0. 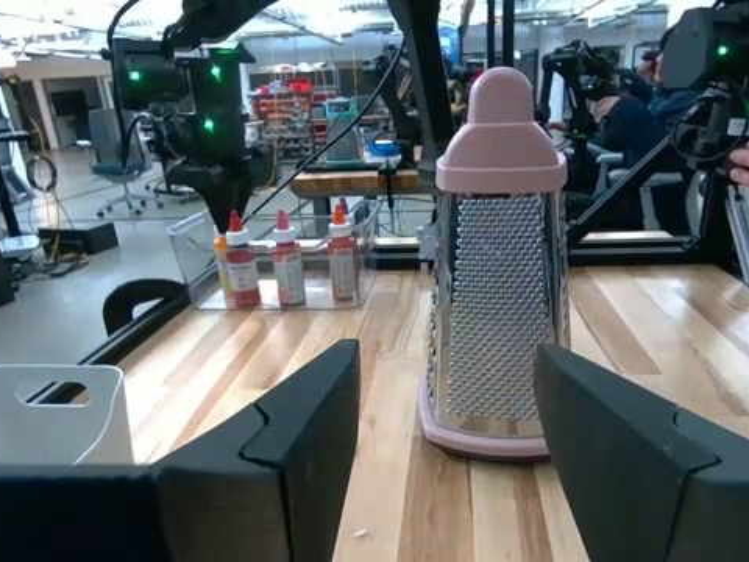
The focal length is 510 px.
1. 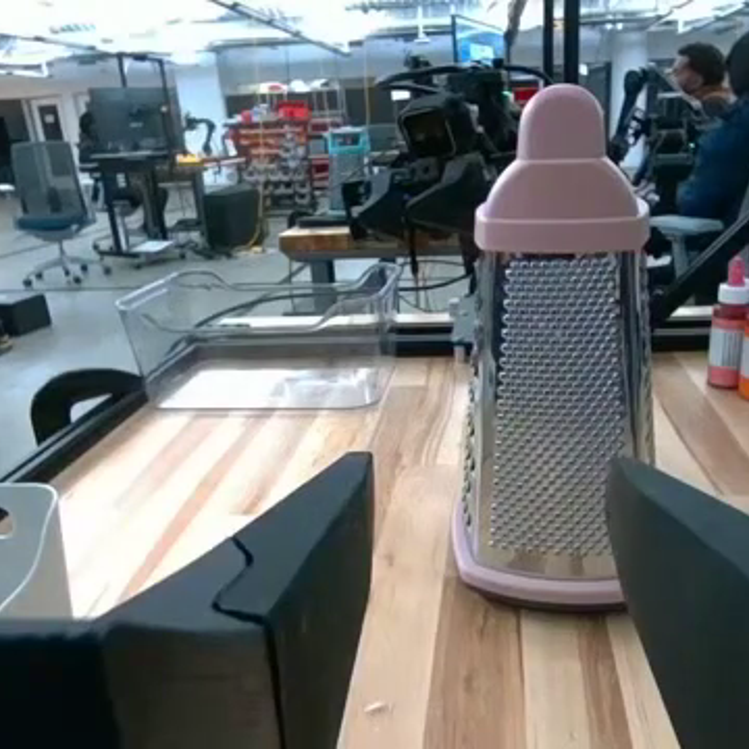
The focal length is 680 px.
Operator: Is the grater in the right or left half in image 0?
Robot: Right.
